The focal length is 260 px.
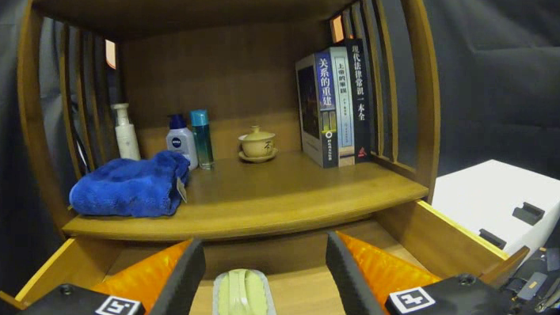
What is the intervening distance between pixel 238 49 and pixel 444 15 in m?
1.028

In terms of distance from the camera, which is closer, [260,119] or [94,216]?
[94,216]

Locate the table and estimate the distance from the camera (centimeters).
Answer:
[272, 198], 35.9 centimeters

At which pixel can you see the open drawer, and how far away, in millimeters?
(304, 309), 274 millimeters

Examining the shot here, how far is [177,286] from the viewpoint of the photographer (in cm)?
9.3

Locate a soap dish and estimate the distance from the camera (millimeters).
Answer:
[244, 302], 254 millimeters

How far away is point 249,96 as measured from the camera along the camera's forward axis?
0.570 m

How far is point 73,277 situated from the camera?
225 mm

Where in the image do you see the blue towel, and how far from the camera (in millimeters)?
(131, 186), 290 millimeters

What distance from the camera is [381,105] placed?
16.35 inches

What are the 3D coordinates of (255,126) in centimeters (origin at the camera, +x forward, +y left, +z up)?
(54.3, 5.2, 7.5)

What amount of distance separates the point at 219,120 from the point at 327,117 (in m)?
0.260

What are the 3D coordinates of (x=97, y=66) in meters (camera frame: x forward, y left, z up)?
(0.373, 0.347, 0.193)

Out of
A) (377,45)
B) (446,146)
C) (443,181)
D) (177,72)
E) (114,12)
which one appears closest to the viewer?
(114,12)

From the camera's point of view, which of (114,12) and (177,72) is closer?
(114,12)

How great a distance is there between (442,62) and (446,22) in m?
0.232

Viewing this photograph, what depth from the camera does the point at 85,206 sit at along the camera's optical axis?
273 millimetres

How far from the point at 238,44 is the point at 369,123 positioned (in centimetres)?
35.1

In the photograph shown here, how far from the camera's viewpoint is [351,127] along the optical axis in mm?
446

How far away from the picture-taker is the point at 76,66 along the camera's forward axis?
30.2 cm

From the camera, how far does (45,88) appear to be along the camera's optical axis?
2.273ft
